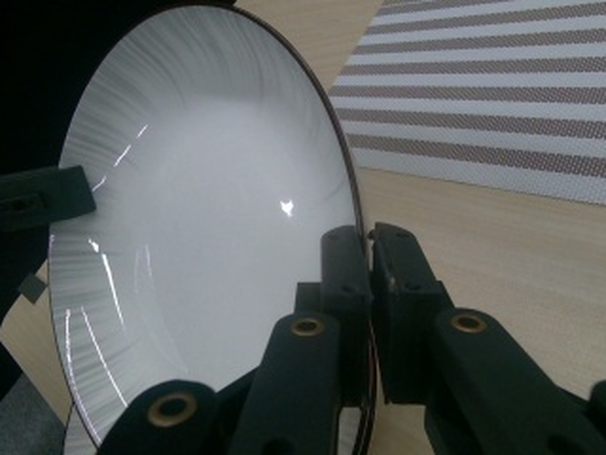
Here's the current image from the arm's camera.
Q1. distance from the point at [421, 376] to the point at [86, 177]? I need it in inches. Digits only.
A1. 7.4

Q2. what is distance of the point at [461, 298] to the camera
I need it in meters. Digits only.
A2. 0.194

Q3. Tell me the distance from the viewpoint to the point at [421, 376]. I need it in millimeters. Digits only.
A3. 76

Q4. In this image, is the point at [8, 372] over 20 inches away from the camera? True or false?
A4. True.

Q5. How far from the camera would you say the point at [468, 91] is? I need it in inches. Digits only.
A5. 10.1

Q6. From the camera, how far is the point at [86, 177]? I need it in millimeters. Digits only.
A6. 204

